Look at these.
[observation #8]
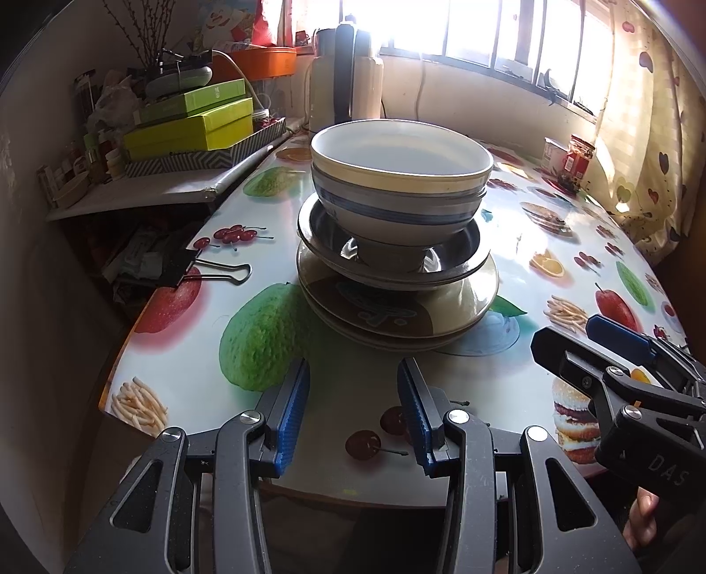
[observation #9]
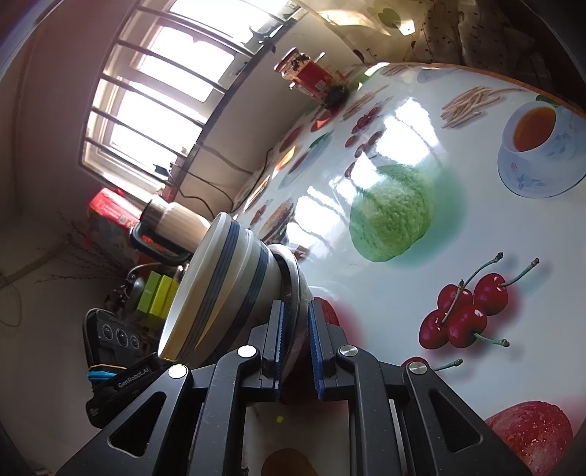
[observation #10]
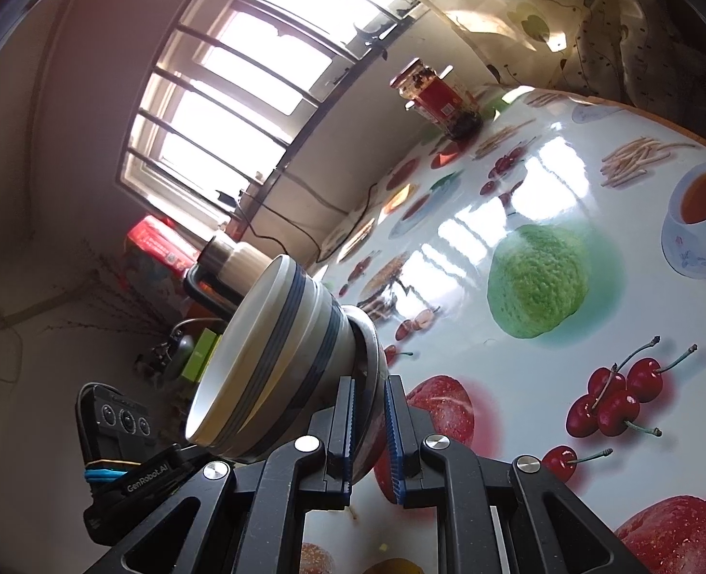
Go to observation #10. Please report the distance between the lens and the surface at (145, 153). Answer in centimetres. It's about 74.7 cm away.
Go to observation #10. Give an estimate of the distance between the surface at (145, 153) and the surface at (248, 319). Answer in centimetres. Close to 97.0 cm.
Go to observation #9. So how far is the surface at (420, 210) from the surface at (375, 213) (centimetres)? About 3.9 cm.
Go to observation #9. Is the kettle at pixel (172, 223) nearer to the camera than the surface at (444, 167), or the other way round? The surface at (444, 167).
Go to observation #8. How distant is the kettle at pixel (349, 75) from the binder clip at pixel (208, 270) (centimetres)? Close to 34.6 cm.
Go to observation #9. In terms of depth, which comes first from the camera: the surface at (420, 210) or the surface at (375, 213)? The surface at (420, 210) is nearer.
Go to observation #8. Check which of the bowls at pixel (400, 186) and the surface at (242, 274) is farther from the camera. The more distant is the surface at (242, 274).
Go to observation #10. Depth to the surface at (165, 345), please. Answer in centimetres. Close to 70.9 cm.
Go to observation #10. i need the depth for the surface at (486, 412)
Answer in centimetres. Roughly 13.3 cm from the viewpoint.
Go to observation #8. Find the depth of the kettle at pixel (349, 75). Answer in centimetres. It's about 30.9 cm away.
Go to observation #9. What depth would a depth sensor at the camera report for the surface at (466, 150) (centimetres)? About 10.2 cm from the camera.
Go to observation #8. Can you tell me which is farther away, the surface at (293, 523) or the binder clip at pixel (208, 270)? I think the binder clip at pixel (208, 270).
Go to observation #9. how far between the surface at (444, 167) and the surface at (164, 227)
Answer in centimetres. roughly 60.6 cm
